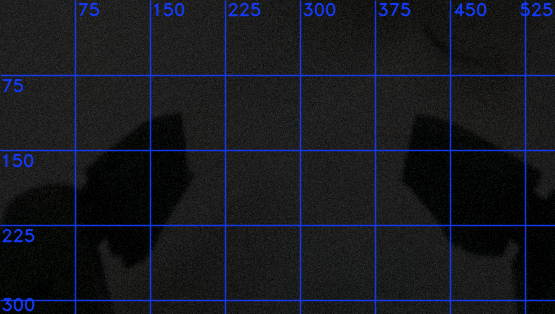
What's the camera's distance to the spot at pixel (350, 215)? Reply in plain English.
Maybe 6.1 inches.
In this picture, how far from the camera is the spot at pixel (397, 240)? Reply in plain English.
Approximately 5.9 inches.
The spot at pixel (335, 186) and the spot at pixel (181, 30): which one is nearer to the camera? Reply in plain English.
The spot at pixel (335, 186), it seems.
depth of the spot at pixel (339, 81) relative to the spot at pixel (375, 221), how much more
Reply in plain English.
By about 1.7 inches.
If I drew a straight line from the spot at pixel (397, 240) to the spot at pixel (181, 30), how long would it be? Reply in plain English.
Just about 7.7 inches.
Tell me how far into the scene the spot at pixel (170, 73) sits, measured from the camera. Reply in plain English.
Roughly 7.1 inches.
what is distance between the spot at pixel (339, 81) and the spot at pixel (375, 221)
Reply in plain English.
About 3.9 inches apart.
